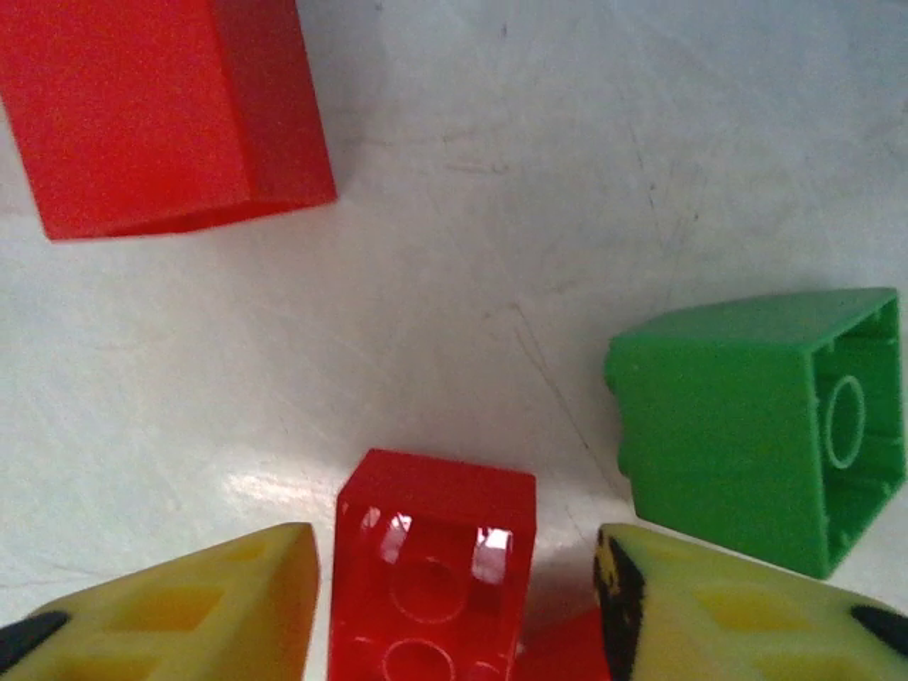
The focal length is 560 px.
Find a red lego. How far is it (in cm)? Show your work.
Pixel: (433, 561)
Endpoints: (334, 564), (530, 573)
Size in the image = sqrt((530 - 334)^2 + (573 - 564)^2) = 196 px
True size ≈ 3.2 cm
Distance = focal length * true size / size in the image = 560 * 3.2 / 196 = 9.1 cm
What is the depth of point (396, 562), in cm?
9.1
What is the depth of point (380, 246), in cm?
10.0
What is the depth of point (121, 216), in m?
0.073
